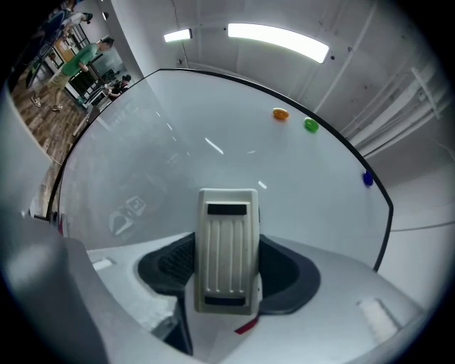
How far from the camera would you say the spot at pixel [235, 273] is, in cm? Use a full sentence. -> The estimated depth of the spot at pixel [235, 273] from the camera is 7.0 cm.
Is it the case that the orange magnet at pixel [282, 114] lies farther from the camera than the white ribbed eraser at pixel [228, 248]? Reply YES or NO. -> YES
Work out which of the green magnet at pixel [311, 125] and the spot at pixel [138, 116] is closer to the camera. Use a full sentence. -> Of the green magnet at pixel [311, 125] and the spot at pixel [138, 116], the one in front from the camera's view is the green magnet at pixel [311, 125].
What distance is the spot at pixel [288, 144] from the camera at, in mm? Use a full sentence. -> Relative to the camera, the spot at pixel [288, 144] sits at a depth of 148 mm.
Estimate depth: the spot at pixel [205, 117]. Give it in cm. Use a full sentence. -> The spot at pixel [205, 117] is at a depth of 17.8 cm.
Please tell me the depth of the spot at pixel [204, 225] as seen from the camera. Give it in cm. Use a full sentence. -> The spot at pixel [204, 225] is at a depth of 8.2 cm.
